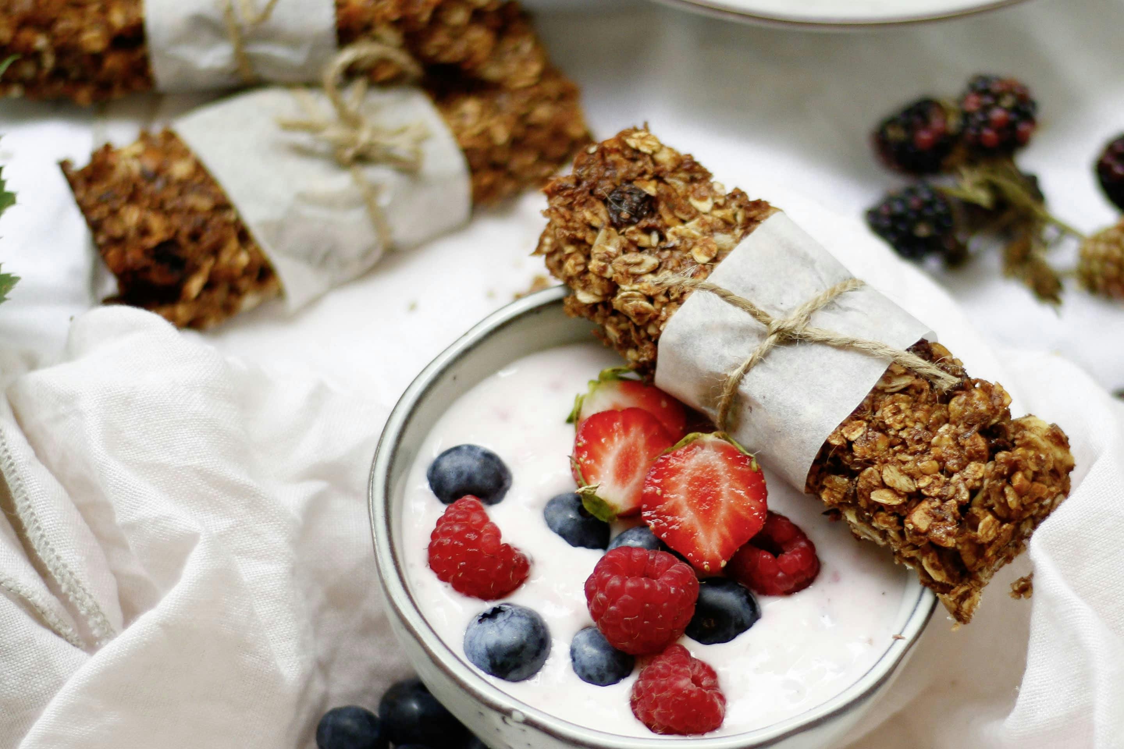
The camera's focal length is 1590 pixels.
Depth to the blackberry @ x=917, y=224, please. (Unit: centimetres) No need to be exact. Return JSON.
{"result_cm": 38}
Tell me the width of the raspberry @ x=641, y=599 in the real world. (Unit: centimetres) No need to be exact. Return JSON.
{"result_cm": 2}
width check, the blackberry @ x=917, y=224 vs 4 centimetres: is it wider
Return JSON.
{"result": false}
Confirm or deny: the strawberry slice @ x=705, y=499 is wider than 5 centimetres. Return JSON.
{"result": false}
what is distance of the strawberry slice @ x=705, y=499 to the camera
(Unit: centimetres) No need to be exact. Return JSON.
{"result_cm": 28}
